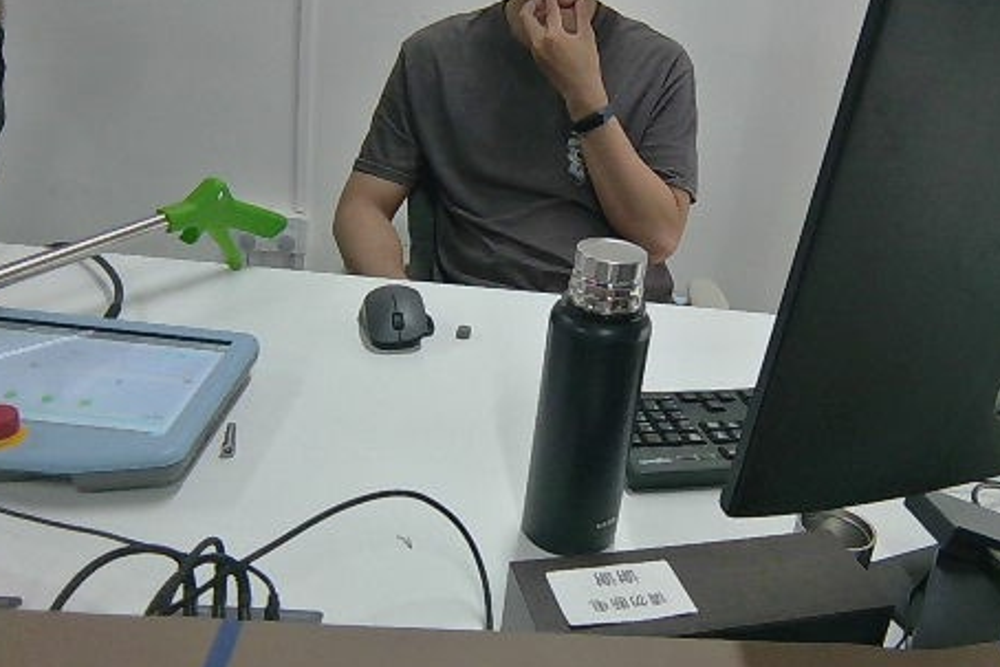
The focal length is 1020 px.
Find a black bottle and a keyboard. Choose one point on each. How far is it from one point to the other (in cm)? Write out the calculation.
Black bottle: pixel (584, 395), depth ≈ 68.4 cm
Keyboard: pixel (683, 432), depth ≈ 88.6 cm
Difference in the image plane ≈ 9.4 cm
Depth difference = 88.6 - 68.4 = 20.2 cm
Distance = √(difference in the image plane² + depth difference²) = √(9.4² + 20.2²) = 22.3 cm
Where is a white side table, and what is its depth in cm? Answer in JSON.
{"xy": [342, 456], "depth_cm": 81.4}
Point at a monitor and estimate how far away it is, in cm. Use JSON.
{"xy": [959, 212], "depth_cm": 52.1}
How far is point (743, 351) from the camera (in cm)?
110.2
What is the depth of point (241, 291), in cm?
106.8
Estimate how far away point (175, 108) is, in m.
2.228
